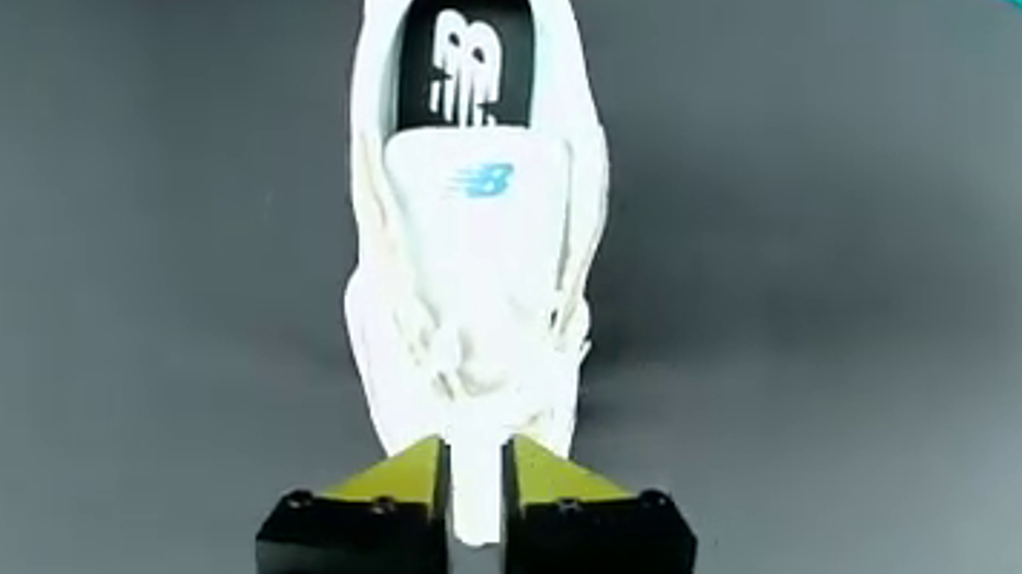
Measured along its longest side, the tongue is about 89 mm.
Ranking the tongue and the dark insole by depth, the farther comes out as the dark insole.
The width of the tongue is 52 mm.
